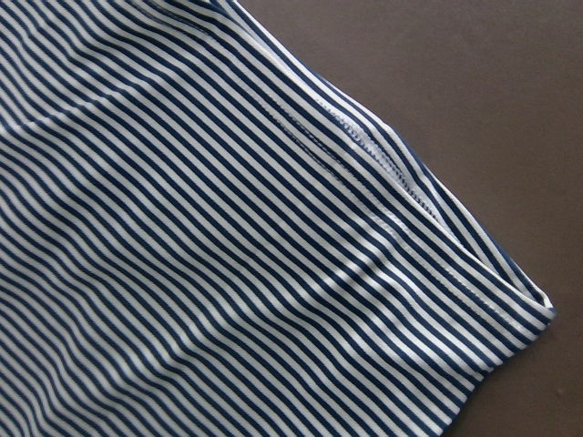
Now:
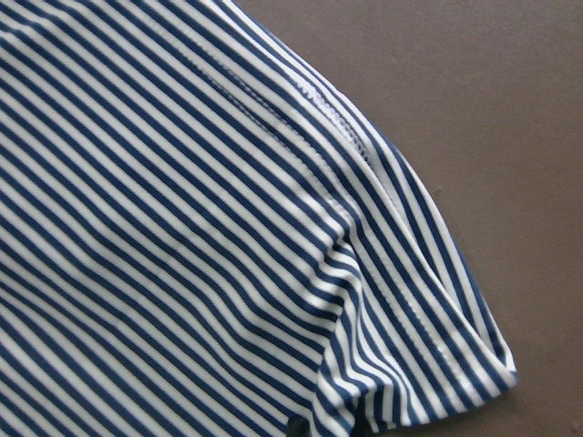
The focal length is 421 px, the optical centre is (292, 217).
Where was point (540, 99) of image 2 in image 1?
[545, 138]
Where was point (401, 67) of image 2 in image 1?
[431, 111]
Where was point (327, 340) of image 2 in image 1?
[366, 323]
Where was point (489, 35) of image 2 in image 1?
[505, 84]
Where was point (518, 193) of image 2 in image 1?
[522, 214]
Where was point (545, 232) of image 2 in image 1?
[541, 246]
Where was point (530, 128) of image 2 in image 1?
[535, 162]
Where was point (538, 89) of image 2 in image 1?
[544, 129]
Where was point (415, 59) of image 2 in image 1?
[443, 104]
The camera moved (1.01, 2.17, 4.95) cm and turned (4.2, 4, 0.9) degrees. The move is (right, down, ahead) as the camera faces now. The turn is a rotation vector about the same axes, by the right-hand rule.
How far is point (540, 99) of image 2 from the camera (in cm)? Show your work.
Match in image 1: (545, 138)
Lens distortion: small
Without the rotation = (545, 138) rotated by (-4.2, -4, -0.9) degrees = (503, 168)
Disparity in y = 168 - 99 = 69 px
Pixels from centre = 168 - 217 = -49 px
Depth = (focal length * move down - pixels from centre * move ahead) / disparity = (421 * 2.17 - (-49) * 4.95) / 69 = (913.57 - (-242.55)) / 69 = 1156.12 / 69 = 16.8 cm
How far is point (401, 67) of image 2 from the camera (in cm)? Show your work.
Match in image 1: (431, 111)
Lens distortion: small
Without the rotation = (431, 111) rotated by (-4.2, -4, -0.9) degrees = (396, 143)
Disparity in y = 143 - 67 = 76 px
Pixels from centre = 143 - 217 = -74 px
Depth = (focal length * move down - pixels from centre * move ahead) / disparity = (421 * 2.17 - (-74) * 4.95) / 76 = (913.57 - (-366.3)) / 76 = 1279.87 / 76 = 16.8 cm
